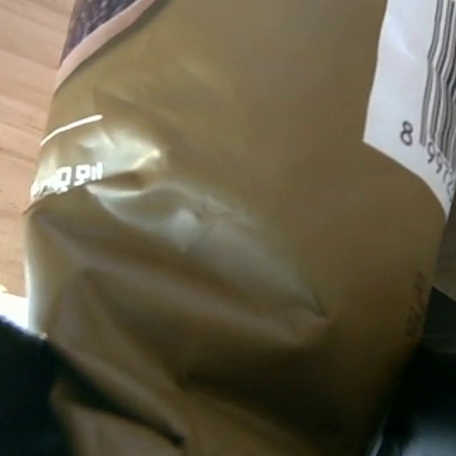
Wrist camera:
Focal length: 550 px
### From fingertips to the tan bag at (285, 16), what's the distance? I need it in millimetres. Format: JSON
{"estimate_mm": 81}

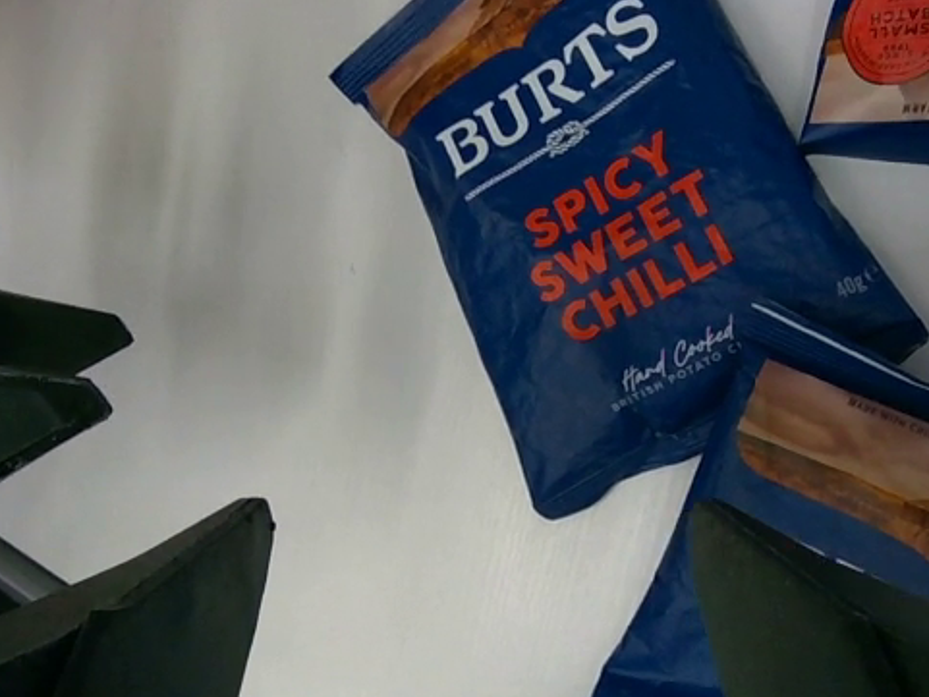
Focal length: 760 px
### From fingertips to the dark blue bag at (904, 477), what's the distance? I need it in millimetres. Format: JSON
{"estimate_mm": 123}

